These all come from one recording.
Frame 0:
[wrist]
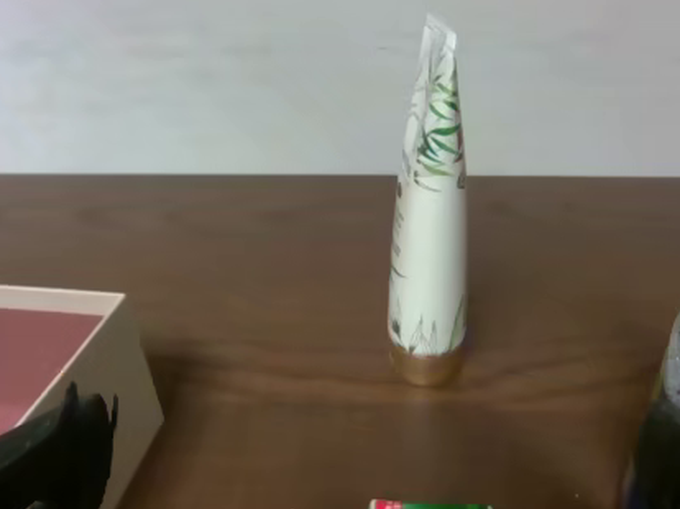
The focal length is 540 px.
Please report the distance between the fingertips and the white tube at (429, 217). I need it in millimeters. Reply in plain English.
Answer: My estimate: 189mm.
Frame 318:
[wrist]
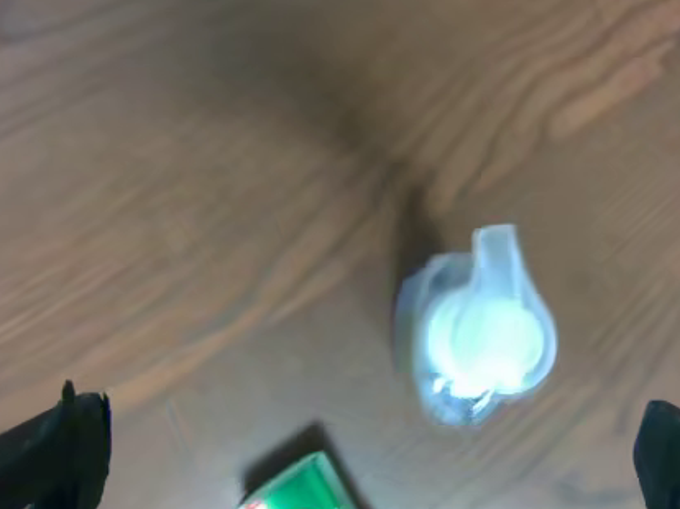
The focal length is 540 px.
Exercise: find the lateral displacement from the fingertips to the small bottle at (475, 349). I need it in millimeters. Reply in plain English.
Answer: About 35mm to the right, I think.
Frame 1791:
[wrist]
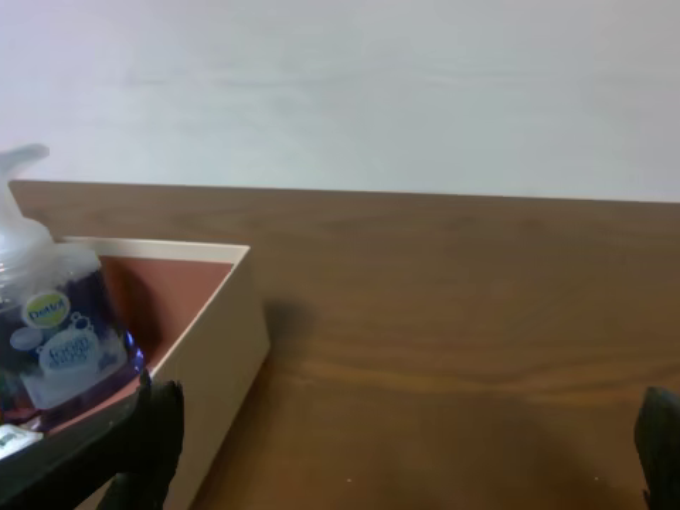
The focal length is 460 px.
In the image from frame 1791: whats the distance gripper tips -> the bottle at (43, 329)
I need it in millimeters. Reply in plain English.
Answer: About 269mm.
